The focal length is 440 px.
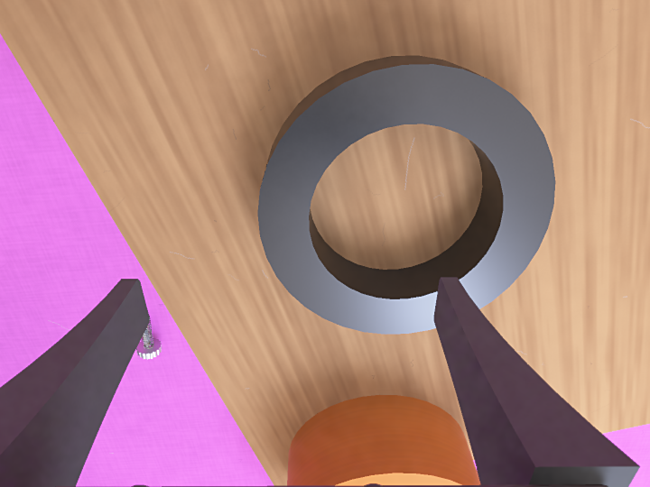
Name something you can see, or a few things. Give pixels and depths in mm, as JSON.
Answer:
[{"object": "bolt", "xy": [149, 344], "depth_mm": 223}]

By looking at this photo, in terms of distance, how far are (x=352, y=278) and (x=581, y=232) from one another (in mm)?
110

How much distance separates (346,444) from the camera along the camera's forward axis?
0.233 meters

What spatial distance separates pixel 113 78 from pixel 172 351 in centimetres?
13.7

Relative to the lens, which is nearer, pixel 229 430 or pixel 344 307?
pixel 344 307

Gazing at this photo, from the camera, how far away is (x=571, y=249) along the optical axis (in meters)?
0.211

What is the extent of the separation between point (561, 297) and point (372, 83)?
0.499ft

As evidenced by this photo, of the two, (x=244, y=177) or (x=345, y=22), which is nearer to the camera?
(x=345, y=22)

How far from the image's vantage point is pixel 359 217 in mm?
199

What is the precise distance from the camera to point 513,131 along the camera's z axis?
0.158 metres

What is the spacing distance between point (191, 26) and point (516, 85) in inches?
4.91

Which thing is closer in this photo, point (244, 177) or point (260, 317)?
point (244, 177)

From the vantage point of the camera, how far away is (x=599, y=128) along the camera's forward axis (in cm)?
18.2

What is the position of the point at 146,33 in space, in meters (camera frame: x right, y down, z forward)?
(-0.065, -0.076, 0.161)

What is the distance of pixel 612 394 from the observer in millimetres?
261

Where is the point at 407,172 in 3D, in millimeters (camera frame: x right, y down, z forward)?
(35, -30, 190)

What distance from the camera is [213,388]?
250mm

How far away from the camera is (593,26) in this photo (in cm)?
16.4
